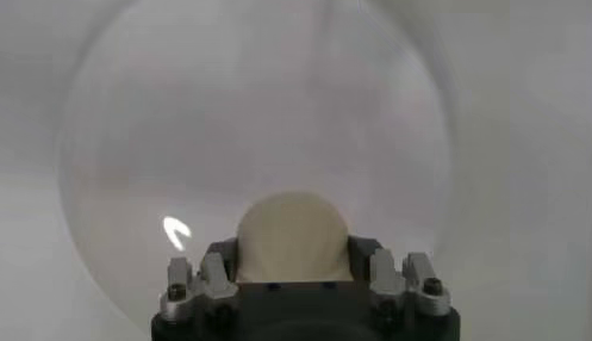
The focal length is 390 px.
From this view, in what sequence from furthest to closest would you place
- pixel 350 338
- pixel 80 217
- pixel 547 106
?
pixel 547 106 > pixel 80 217 > pixel 350 338

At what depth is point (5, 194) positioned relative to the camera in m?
0.307

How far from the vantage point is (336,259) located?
0.224 m

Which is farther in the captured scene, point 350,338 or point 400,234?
point 400,234

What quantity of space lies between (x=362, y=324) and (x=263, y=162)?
198mm

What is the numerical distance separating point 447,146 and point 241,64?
0.603 feet

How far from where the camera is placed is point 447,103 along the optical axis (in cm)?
33.3

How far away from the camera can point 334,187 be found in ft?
1.081

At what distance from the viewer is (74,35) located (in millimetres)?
309

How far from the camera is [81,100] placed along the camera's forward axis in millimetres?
290

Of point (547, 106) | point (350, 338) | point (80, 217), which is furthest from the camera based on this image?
point (547, 106)

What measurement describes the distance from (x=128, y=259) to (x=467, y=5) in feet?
1.164

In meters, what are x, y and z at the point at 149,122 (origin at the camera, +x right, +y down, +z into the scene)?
(-0.117, -0.039, 0.309)

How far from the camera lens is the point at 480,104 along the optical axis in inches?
13.45

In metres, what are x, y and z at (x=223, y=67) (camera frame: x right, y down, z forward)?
(-0.059, -0.083, 0.315)

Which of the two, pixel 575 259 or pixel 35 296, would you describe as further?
pixel 575 259

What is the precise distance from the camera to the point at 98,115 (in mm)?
297

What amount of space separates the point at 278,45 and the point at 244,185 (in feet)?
0.384

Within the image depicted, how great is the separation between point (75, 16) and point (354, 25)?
0.227 meters

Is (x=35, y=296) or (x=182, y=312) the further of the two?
(x=35, y=296)

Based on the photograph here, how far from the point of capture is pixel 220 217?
32.0 centimetres

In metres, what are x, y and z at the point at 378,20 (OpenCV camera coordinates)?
(0.066, -0.120, 0.315)

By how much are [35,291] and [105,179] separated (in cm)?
11.0
